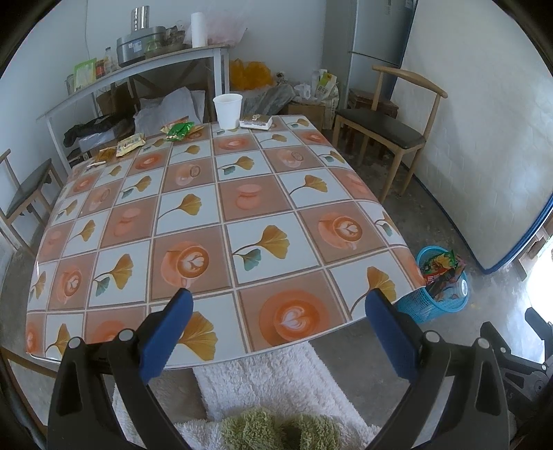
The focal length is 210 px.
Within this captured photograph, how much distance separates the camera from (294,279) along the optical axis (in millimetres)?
225

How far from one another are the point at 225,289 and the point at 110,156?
1.721 ft

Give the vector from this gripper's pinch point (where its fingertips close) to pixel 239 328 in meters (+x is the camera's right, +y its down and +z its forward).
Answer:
(-0.036, 0.057, 0.056)

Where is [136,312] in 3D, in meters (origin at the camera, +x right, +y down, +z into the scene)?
(-0.156, 0.088, 0.186)

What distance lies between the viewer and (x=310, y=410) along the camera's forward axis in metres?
0.17

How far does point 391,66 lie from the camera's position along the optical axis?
45.53 inches

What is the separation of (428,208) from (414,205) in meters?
0.11

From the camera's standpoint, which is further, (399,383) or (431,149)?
(431,149)

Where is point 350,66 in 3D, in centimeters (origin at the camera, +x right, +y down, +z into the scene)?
(56.3, -126.0, 118.3)

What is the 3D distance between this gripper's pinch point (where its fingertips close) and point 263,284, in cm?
9.2

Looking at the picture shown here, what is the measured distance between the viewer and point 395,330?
2.74 inches

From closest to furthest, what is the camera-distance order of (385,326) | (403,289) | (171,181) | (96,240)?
(385,326)
(403,289)
(96,240)
(171,181)

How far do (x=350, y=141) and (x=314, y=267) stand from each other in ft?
4.46

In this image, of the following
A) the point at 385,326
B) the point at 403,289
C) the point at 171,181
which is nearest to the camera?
the point at 385,326

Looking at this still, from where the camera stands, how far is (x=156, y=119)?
109.9cm

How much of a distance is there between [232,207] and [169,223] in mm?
93

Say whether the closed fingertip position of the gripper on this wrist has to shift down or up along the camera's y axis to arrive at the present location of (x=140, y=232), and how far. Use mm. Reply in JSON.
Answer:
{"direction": "up", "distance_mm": 36}

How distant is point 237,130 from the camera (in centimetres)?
48.1

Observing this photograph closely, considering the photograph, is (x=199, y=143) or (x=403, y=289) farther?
(x=199, y=143)

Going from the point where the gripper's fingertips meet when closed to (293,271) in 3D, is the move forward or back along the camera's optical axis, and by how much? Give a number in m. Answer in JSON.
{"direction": "forward", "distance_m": 0.101}

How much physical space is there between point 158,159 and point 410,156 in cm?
153.5

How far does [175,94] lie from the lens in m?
1.09

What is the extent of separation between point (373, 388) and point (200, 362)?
24.72 inches

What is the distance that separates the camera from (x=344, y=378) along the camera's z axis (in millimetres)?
522

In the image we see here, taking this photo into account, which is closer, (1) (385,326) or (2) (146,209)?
(1) (385,326)

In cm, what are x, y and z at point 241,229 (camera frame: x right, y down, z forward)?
(-4.5, -0.4, 26.9)

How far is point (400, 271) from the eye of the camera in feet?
0.77
